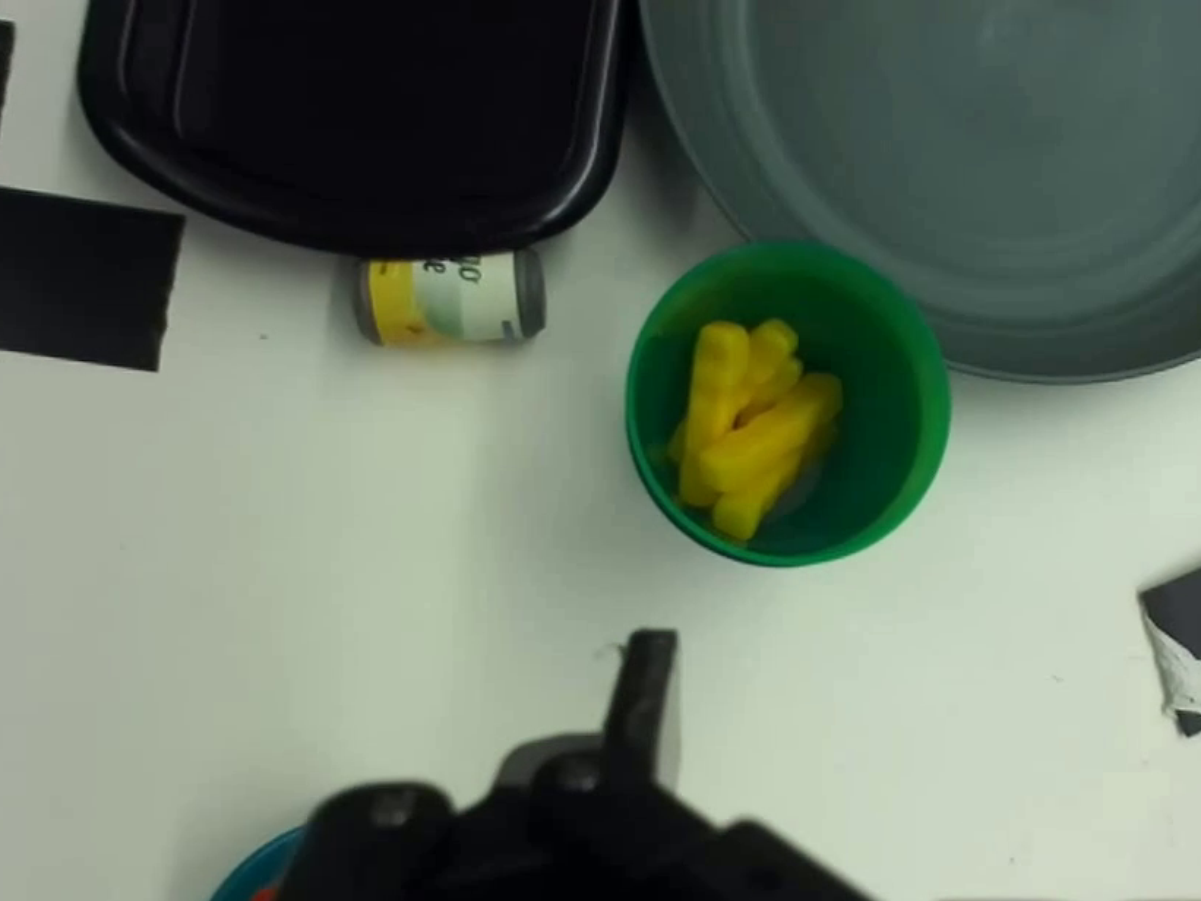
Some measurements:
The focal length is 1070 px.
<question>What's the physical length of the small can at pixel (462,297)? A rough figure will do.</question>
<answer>5 cm</answer>
